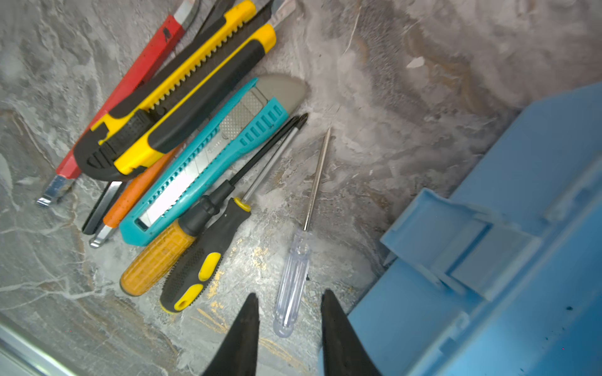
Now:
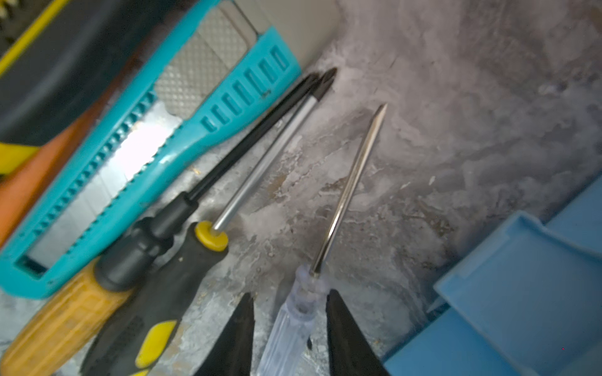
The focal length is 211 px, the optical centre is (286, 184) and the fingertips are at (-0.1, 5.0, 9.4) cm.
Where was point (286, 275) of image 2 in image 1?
[285, 235]
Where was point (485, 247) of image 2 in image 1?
[406, 211]
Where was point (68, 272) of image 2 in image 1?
[162, 226]
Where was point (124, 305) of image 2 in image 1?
[191, 245]
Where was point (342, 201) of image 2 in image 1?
[316, 184]
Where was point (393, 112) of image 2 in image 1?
[341, 134]
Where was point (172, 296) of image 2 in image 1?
[220, 236]
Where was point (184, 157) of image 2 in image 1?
[230, 159]
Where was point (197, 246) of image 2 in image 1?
[235, 206]
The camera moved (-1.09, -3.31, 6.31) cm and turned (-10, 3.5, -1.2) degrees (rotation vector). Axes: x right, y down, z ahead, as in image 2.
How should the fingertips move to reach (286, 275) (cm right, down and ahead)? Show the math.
In image 1: (285, 235)
Lens distortion: small
Corrected for the turn = (285, 235) rotated by (10, -3.5, 1.2) degrees = (272, 197)
Disparity in y = 197 - 275 = -78 px
Pixels from centre = 197 - 184 = 13 px
Depth = (focal length × move down - pixels from centre × move ahead) / disparity = (211 × (-3.31) - 13 × 6.31) / (-78) = (-698.41 - 82.03) / (-78) = -780.44 / (-78) = 10.0 cm
Right of the camera ≈ 0.0 cm
Down from the camera ≈ 4.0 cm
From the fingertips = (right, down, depth) - fingertips = (0.0, 4.0, 10.0) - (-0.1, 5.0, 9.4) = (0.1, -1.0, 0.6) cm
Is that point where the fingertips would close? maybe
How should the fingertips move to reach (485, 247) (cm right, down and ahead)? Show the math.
In image 1: (406, 211)
Lens distortion: small
Corrected for the turn = (406, 211) rotated by (10, -3.5, 1.2) degrees = (388, 176)
Disparity in x = 388 - 485 = -97 px
Pixels from centre = 388 - 286 = 102 px
Depth = (focal length × move right - pixels from centre × move ahead) / disparity = (211 × (-1.09) - 102 × 6.31) / (-97) = (-229.99 - 643.62) / (-97) = -873.61 / (-97) = 9.0 cm
Right of the camera ≈ 8.6 cm
Down from the camera ≈ 2.5 cm
From the fingertips = (right, down, depth) - fingertips = (8.6, 2.5, 9.0) - (-0.1, 5.0, 9.4) = (8.7, -2.5, -0.4) cm
Is that point where the fingertips would close? no
